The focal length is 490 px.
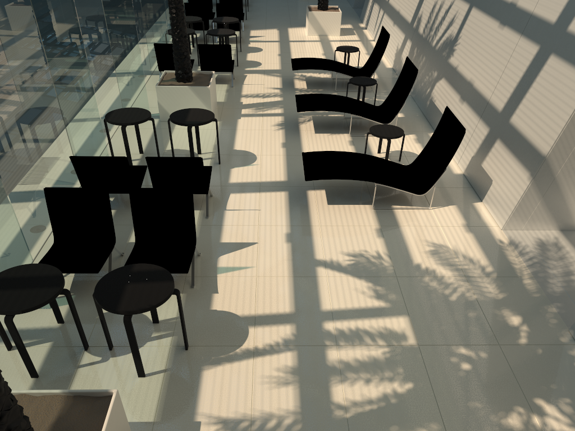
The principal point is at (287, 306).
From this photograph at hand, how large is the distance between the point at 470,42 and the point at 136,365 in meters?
7.87

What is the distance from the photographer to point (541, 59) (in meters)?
6.35

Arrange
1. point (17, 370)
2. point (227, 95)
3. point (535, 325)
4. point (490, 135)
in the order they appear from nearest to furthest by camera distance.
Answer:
point (17, 370), point (535, 325), point (490, 135), point (227, 95)

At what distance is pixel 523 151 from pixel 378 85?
593 centimetres

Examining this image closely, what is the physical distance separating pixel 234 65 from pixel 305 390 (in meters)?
10.6

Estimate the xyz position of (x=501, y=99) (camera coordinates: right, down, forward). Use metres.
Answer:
(3.12, -3.03, 7.14)

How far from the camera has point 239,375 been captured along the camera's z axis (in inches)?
179

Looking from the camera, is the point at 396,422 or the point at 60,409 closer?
the point at 60,409

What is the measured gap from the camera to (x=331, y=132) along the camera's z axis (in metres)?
9.13

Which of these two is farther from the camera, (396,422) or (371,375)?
(371,375)

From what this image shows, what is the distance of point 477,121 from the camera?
773 centimetres

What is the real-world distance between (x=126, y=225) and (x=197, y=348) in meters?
2.57

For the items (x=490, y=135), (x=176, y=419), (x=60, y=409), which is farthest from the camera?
(x=490, y=135)

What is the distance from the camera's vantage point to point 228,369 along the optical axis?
15.1 feet

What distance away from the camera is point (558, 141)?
19.0 feet

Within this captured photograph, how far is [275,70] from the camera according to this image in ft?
39.8

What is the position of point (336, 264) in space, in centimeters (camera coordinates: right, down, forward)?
(59, -51, 592)

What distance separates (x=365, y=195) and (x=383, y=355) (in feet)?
10.8

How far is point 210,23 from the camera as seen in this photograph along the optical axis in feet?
52.8

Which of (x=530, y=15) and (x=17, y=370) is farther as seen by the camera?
(x=530, y=15)

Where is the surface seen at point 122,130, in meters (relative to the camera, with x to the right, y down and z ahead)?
(-2.44, -2.60, 7.23)

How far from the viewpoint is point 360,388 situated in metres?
4.46

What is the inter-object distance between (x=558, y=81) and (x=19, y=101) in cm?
634
